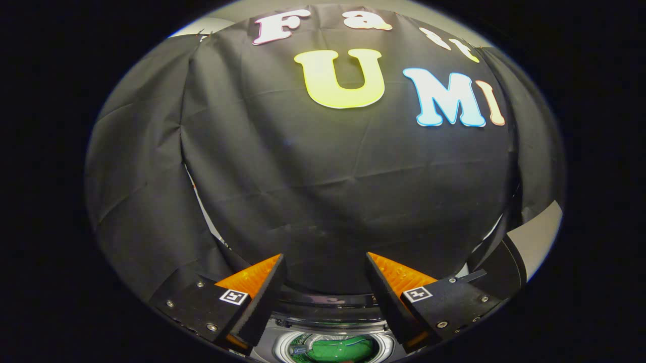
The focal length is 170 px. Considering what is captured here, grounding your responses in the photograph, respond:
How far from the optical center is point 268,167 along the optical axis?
52.5cm

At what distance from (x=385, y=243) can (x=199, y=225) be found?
765 mm

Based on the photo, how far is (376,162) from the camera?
555 mm

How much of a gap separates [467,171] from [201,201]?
111.2cm

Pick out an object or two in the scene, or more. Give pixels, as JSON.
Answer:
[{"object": "drum", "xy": [283, 348]}]

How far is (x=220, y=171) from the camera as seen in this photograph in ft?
1.574

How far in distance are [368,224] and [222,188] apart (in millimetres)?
569

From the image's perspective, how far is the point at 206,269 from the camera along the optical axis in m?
0.421

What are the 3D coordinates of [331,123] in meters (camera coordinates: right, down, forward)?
(0.011, -0.245, 0.511)

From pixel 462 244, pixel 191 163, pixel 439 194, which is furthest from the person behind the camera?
pixel 462 244

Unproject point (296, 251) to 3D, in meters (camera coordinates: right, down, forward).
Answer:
(-0.134, 0.305, 0.639)

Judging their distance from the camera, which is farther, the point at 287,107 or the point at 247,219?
the point at 247,219

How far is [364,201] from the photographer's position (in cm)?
59.7

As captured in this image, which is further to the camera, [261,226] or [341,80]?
[261,226]

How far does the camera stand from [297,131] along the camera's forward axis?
50.6cm

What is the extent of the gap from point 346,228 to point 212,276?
23.65 inches

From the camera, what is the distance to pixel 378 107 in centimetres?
49.9

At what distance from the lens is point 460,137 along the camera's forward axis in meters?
0.503
